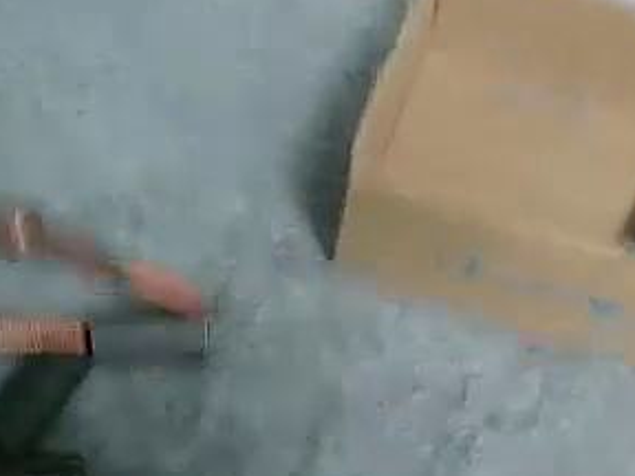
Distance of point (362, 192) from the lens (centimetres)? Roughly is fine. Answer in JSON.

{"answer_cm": 31}

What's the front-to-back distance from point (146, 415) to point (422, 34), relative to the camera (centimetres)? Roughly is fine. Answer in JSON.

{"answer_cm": 12}

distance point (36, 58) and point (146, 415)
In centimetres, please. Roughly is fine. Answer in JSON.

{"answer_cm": 16}

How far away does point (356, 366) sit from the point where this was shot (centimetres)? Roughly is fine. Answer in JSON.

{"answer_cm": 31}

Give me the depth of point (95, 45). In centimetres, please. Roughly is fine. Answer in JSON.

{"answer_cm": 40}

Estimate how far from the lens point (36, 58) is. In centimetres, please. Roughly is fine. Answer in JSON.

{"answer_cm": 39}

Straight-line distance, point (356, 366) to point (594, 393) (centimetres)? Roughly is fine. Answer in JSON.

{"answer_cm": 8}

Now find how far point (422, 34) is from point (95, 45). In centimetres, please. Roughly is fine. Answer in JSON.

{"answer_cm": 13}

